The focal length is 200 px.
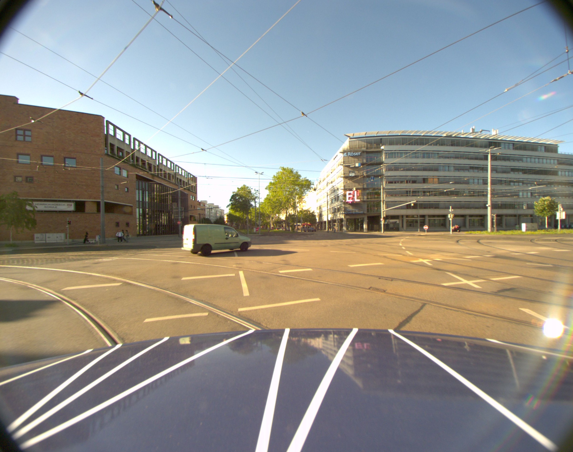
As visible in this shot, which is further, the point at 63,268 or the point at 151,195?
the point at 151,195

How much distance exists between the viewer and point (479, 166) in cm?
5353

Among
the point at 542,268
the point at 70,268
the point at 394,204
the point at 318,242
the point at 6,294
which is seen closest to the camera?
the point at 6,294

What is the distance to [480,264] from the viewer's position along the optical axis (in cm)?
818

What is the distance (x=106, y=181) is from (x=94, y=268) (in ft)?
110

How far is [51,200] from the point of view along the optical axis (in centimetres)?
3094

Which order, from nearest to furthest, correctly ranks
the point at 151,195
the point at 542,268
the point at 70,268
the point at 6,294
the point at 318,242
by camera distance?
the point at 6,294 < the point at 542,268 < the point at 70,268 < the point at 318,242 < the point at 151,195

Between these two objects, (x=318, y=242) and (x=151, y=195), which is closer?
(x=318, y=242)

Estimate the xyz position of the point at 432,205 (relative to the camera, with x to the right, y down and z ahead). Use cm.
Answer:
(3713, -590, 5162)

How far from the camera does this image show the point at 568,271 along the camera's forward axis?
677 cm

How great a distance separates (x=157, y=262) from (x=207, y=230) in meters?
2.91

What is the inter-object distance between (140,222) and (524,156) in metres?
99.5

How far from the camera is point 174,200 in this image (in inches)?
1941

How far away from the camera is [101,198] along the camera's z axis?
32.4m

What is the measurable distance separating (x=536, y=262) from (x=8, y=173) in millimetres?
55039

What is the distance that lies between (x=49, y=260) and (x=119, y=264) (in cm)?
555

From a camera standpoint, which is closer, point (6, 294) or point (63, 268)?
point (6, 294)

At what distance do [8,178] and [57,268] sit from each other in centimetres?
3685

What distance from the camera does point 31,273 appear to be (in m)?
7.93

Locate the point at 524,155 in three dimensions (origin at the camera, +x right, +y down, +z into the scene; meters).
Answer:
(66.37, -20.52, 56.46)

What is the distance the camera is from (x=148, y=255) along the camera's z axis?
13.1 m

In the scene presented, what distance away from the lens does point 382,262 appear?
8864mm

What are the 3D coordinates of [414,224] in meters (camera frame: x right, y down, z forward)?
(33.16, -0.97, 52.45)
